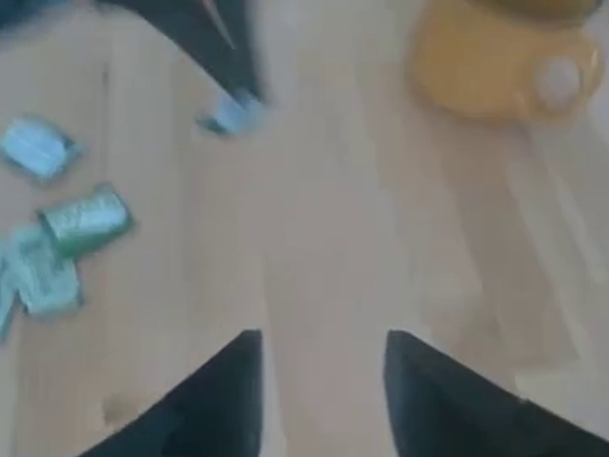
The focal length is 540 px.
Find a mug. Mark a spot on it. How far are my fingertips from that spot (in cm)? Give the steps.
Where the fingertips would meet: at (319, 370), depth ≈ 10.9 cm
Mug: at (488, 48), depth ≈ 34.6 cm
Forward = object depth − fingertip depth = 34.6 − 10.9 = 23.7 cm
Right of the fingertips ≈ 13.3 cm
Down from the fingertips ≈ -16.9 cm
Straight-line distance = √(forward² + right² + down²) = √(23.7² + 13.3² + (-16.9)²) = 32.0 cm
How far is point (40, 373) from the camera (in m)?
0.28
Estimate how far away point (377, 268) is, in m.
0.34
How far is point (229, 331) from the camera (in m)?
0.31
